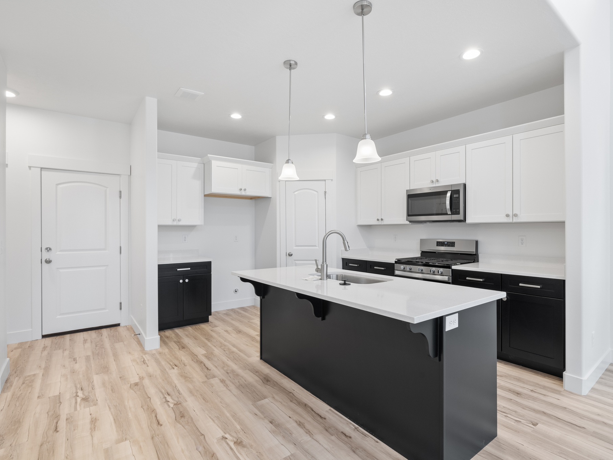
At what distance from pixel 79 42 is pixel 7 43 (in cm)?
55

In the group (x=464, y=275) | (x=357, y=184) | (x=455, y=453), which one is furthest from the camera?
(x=357, y=184)

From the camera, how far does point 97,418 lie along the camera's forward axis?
2.28 m

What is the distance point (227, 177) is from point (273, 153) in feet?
2.64

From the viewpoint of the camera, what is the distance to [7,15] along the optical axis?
7.44 feet

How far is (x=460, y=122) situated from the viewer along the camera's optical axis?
4.01 meters

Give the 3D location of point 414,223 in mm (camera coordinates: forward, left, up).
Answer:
(4205, -1368, 87)

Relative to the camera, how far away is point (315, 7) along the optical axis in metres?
2.13

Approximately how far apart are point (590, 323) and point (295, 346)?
2.33 metres

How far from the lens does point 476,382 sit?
6.03 feet

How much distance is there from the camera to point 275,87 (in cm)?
331

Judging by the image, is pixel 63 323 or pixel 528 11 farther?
pixel 63 323

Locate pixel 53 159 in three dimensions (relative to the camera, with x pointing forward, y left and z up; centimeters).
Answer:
(401, 292, 81)

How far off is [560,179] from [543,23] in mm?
1285

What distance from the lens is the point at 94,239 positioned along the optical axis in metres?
4.26

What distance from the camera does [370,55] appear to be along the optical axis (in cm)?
266

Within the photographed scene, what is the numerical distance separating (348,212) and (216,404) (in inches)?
125

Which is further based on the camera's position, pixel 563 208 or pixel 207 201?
pixel 207 201

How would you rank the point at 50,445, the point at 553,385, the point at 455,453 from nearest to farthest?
1. the point at 455,453
2. the point at 50,445
3. the point at 553,385

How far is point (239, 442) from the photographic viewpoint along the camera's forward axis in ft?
6.49

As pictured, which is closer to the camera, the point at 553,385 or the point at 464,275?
the point at 553,385

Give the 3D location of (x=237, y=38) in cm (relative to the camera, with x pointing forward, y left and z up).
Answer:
(249, 50, 140)

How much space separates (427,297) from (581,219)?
1.57 metres
